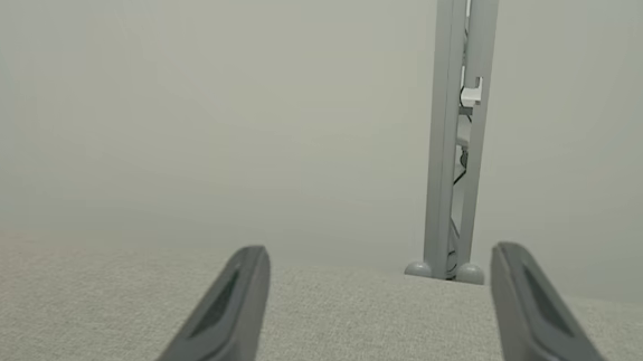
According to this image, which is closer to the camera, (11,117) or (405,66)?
(405,66)

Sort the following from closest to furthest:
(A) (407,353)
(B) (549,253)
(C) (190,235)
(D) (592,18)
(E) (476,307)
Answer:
(A) (407,353) < (E) (476,307) < (D) (592,18) < (B) (549,253) < (C) (190,235)

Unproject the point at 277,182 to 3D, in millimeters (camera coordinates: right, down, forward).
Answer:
(-60, 4, 774)

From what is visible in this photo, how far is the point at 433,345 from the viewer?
354mm

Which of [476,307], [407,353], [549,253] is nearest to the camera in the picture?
[407,353]

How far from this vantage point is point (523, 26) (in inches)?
25.11

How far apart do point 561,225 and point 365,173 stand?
0.868ft

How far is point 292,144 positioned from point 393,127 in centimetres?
14.0

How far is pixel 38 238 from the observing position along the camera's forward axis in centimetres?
56.4

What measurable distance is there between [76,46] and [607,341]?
76.1 cm

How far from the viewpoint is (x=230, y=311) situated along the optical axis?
0.288 ft

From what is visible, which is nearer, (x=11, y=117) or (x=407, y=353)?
(x=407, y=353)

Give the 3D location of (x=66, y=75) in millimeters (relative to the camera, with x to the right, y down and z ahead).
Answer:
(-362, -149, 826)

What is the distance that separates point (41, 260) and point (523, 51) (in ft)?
1.818

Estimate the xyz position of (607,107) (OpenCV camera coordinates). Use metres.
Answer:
(0.339, -0.087, 0.629)

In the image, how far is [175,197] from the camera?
828 millimetres

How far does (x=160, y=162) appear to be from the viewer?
81.9 cm

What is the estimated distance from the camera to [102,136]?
0.836m

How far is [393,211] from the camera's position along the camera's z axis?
0.737 metres

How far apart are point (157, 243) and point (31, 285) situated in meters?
0.410

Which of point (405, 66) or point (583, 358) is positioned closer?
point (583, 358)

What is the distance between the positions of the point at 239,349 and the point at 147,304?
0.354 m

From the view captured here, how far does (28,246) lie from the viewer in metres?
0.537
